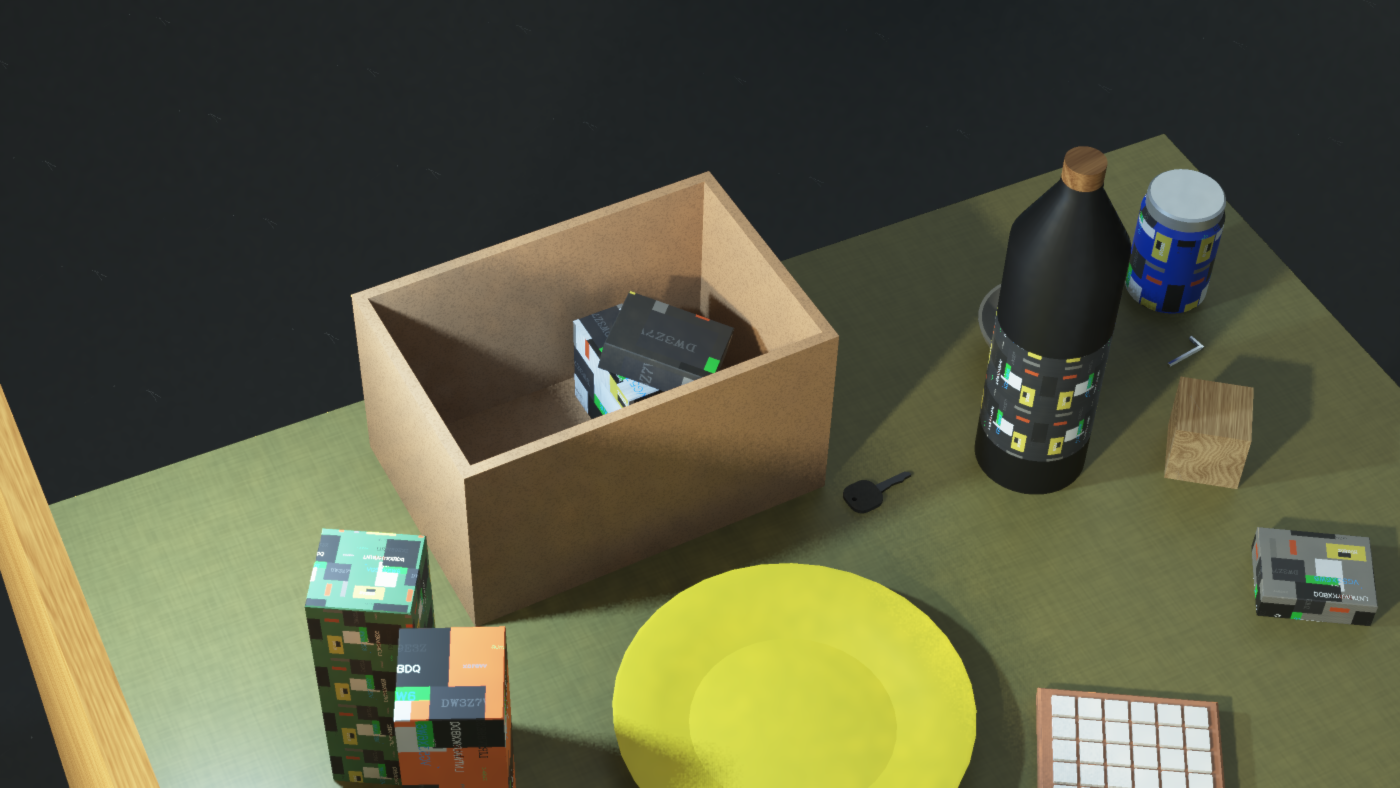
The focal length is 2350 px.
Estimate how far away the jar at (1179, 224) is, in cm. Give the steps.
Physical size ≈ 12.2 cm
Opposite edges: (1158, 311), (1193, 171)
Apparent size = √((1193 − 1158)² + (311 − 171)²) = 144 px
Distance = focal length × physical size / apparent size = 2350 × 12.2 / 144 = 199.1 cm
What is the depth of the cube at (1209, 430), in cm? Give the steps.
Physical size ≈ 8.0 cm
Opposite edges: (1201, 483), (1217, 382)
Apparent size = √((1217 − 1201)² + (483 − 382)²) = 102 px
Distance = focal length × physical size / apparent size = 2350 × 8.0 / 102 = 184.3 cm
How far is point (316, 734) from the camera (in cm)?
167.6
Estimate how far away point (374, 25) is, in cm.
327.9
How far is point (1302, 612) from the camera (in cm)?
175.8
